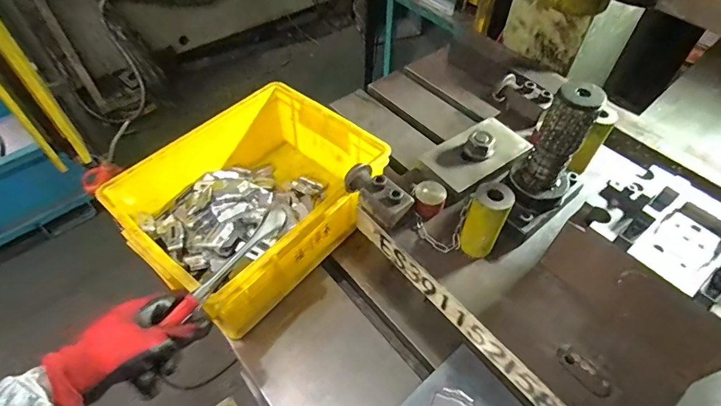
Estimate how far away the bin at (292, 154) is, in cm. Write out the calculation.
Opposite edges: (162, 281), (337, 113)
Real span ≈ 37.2 cm
Span in pixels = √((337 - 162)² + (281 - 113)²) = 243 px
Focal length ≈ 420 px
Depth = focal length × real span / span in pixels = 420 × 37.2 / 243 = 64.3 cm
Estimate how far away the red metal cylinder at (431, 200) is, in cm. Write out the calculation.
Opposite edges: (426, 180), (426, 221)
Real span ≈ 5.3 cm
Span in pixels = 221 - 180 = 41 px
Depth = focal length × real span / span in pixels = 420 × 5.3 / 41 = 54.3 cm
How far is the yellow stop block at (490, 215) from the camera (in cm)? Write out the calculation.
Opposite edges: (502, 183), (466, 255)
Real span ≈ 9.1 cm
Span in pixels = √((502 - 466)² + (255 - 183)²) = 80 px
Depth = focal length × real span / span in pixels = 420 × 9.1 / 80 = 47.8 cm
